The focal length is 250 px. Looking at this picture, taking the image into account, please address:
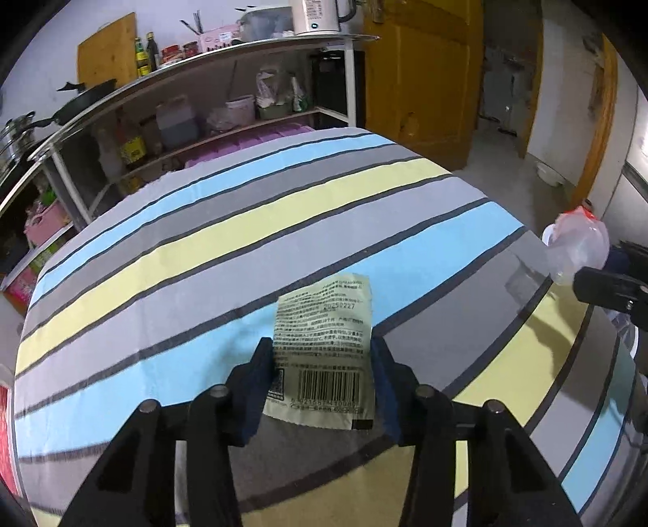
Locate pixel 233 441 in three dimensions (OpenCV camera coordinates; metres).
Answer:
(-0.026, 0.049, 0.060)

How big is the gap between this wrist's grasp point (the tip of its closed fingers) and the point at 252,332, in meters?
0.04

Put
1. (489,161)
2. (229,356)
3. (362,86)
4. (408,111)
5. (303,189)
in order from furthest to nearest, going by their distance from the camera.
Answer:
(489,161) → (408,111) → (362,86) → (303,189) → (229,356)

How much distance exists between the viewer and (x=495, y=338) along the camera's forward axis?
0.12 metres

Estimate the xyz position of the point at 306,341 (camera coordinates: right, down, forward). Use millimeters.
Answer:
(-6, 27, 105)

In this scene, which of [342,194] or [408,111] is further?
[408,111]

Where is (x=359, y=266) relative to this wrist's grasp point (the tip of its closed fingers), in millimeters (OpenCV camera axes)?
(26, -42, 31)

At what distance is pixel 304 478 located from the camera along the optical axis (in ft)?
0.28

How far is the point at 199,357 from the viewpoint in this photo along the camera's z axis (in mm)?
126

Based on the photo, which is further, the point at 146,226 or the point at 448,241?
the point at 146,226

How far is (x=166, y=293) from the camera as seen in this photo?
6.17 inches

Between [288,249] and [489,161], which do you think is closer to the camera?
[288,249]

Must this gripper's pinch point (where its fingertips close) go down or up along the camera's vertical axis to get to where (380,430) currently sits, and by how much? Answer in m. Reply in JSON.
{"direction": "down", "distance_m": 0.036}

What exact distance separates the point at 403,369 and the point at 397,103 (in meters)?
1.12

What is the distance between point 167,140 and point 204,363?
1.03 m

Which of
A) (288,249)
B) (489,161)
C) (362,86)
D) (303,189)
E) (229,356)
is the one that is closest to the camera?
(229,356)

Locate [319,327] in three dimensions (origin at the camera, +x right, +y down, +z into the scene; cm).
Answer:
(0.0, 2.2, 10.8)

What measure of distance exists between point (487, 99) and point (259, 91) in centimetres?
277.5

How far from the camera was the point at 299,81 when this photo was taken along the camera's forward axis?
31.79 inches

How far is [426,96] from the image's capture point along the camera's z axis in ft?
2.78

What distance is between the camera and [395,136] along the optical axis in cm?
96.1

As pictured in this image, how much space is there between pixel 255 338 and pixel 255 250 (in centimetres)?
7.1

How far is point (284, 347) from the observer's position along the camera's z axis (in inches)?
4.21

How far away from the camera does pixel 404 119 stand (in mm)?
908

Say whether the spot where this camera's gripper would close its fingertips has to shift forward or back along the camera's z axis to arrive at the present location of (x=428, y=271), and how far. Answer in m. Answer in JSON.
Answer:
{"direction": "forward", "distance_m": 0.024}

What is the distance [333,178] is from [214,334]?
0.18 metres

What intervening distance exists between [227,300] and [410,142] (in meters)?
1.19
